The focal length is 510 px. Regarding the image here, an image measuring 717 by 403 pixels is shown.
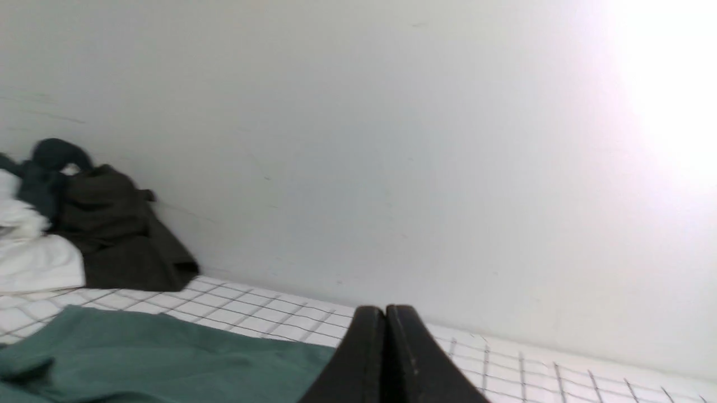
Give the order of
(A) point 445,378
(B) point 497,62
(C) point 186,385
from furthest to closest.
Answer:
(B) point 497,62 → (C) point 186,385 → (A) point 445,378

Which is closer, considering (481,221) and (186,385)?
(186,385)

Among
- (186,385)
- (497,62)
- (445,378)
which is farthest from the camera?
(497,62)

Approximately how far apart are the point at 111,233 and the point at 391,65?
485 millimetres

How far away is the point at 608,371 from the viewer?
25.46 inches

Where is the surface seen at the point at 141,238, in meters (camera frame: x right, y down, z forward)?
(-0.352, 0.043, 0.790)

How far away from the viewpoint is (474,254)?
703mm

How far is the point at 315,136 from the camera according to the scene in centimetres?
73.2

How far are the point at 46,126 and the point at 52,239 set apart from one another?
20.9cm

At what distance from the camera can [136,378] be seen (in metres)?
0.46

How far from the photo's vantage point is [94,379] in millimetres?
440

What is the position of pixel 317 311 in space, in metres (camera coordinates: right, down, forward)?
(-0.077, 0.151, 0.761)

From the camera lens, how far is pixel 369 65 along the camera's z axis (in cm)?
68.0

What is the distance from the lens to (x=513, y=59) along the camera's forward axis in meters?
0.62

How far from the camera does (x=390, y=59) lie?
66.8cm

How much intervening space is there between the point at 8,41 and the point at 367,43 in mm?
596

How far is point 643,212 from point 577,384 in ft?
0.73

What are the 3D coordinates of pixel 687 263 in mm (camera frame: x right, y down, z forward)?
(393, 66, 630)

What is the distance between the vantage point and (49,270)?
70.9cm

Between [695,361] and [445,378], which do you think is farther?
[695,361]

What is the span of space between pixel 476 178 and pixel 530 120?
0.10 metres

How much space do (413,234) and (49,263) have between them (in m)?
0.52
